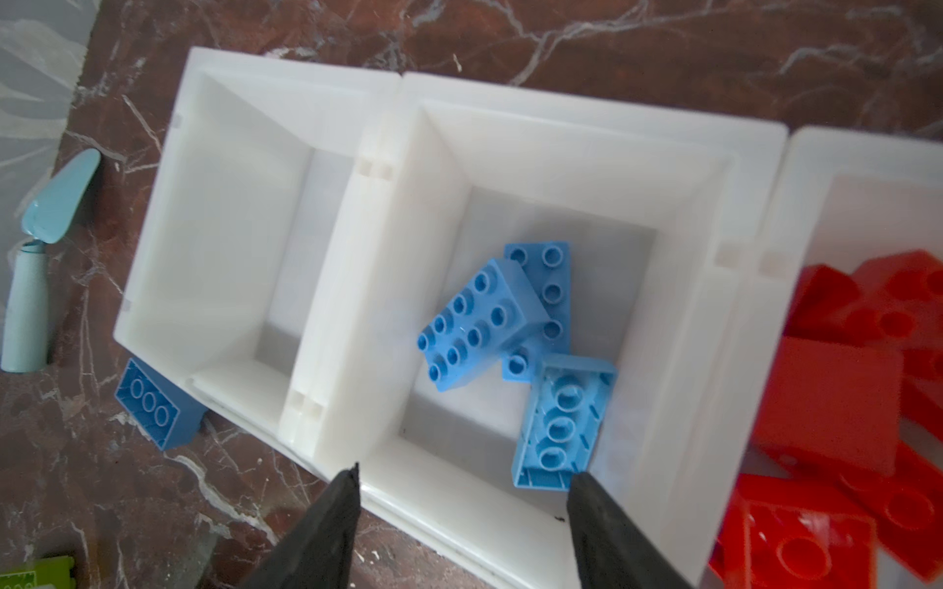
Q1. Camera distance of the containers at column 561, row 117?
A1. I'd estimate 105 millimetres.

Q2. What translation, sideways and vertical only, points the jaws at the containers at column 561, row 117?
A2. 34 millimetres to the right and 88 millimetres up.

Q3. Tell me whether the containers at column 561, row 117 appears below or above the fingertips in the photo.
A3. In the photo, the containers at column 561, row 117 is above the fingertips.

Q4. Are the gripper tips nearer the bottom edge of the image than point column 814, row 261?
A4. Yes.

